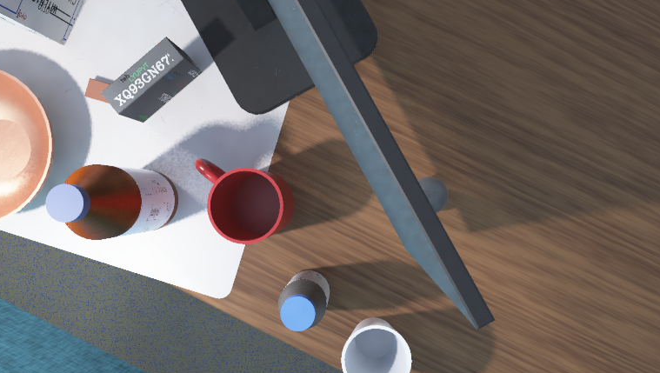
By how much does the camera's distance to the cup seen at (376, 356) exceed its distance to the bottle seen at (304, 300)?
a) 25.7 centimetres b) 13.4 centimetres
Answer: b
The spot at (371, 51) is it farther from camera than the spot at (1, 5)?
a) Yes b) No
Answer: a
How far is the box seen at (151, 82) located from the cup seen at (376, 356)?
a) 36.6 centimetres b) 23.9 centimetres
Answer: a
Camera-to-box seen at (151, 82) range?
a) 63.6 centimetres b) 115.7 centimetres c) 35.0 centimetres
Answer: a
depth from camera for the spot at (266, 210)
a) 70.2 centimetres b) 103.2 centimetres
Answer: a
